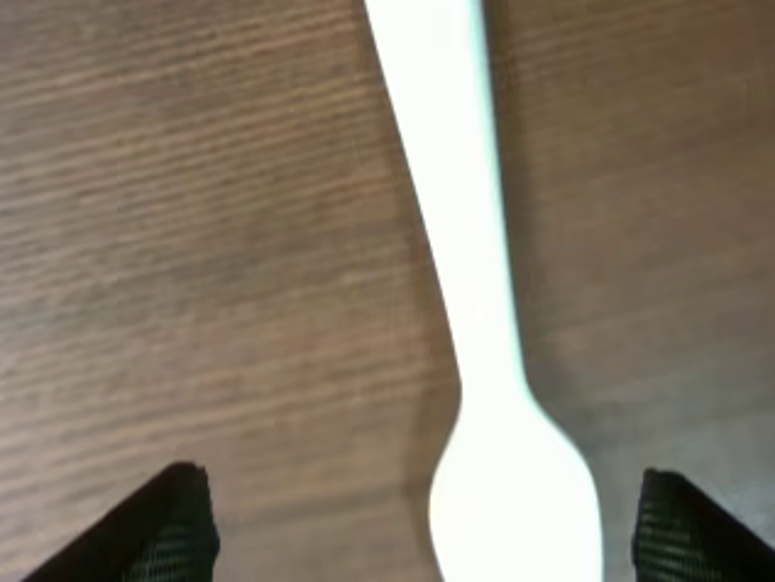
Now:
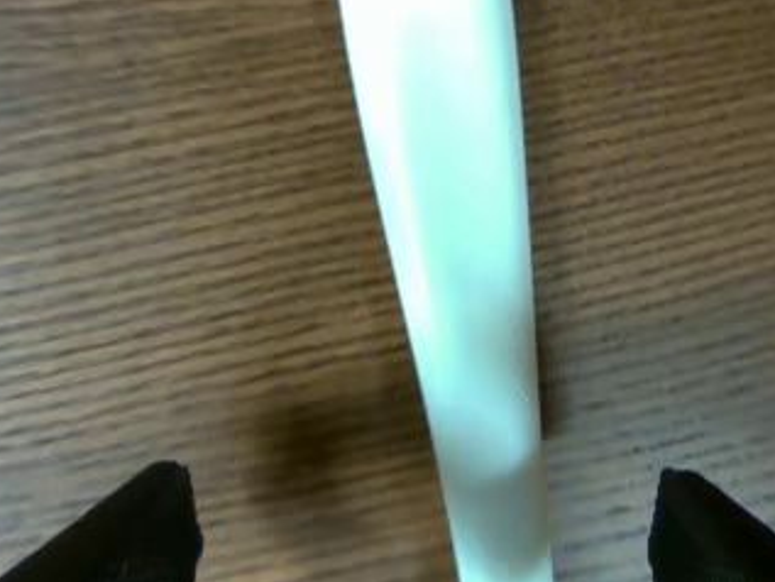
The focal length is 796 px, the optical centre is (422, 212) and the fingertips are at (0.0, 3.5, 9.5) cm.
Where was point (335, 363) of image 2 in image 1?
[362, 198]
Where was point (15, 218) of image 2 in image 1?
[134, 102]
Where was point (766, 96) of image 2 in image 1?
out of view
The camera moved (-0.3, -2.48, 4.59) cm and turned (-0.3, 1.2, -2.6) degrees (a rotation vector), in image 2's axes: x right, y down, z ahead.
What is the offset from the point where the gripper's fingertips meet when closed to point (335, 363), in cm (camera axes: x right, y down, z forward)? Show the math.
Same point in image 1: (362, 198)
Lens distortion: small
With the camera's turn undone = (362, 198) rotated by (0.3, -1.2, 2.6) degrees = (346, 191)
Disparity in y = 191 - 363 = -172 px
Pixels from centre = 191 - 212 = -21 px
Depth = (focal length * move down - pixels from centre * move ahead) / disparity = (796 * (-2.48) - (-21) * 4.59) / (-172) = (-1974.08 - (-96.39)) / (-172) = -1877.69 / (-172) = 10.9 cm
Right of the camera = (x - centre x) * depth / focal length = (335 - 422) * 10.9 / 796 = -1.2 cm
Down from the camera = (y - centre y) * depth / focal length = (363 - 212) * 10.9 / 796 = 2.1 cm
Offset = (right, down, depth) - fingertips = (-1.2, 2.1, 10.9) - (0.0, 3.5, 9.5) = (-1.2, -1.4, 1.4) cm
Would the fingertips close on that exact spot? no
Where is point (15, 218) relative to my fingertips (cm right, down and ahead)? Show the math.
Same point in image 1: (134, 102)
Lens distortion: small
With the camera's turn undone = (134, 102) rotated by (0.3, -1.2, 2.6) degrees = (120, 83)
Disparity in y = 83 - 218 = -135 px
Pixels from centre = 83 - 212 = -129 px
Depth = (focal length * move down - pixels from centre * move ahead) / disparity = (796 * (-2.48) - (-129) * 4.59) / (-135) = (-1974.08 - (-592.11)) / (-135) = -1381.97 / (-135) = 10.2 cm
Right of the camera = (x - centre x) * depth / focal length = (15 - 422) * 10.2 / 796 = -5.2 cm
Down from the camera = (y - centre y) * depth / focal length = (218 - 212) * 10.2 / 796 = 0.1 cm
Offset = (right, down, depth) - fingertips = (-5.2, 0.1, 10.2) - (0.0, 3.5, 9.5) = (-5.2, -3.4, 0.7) cm
Would the fingertips close on that exact spot? no
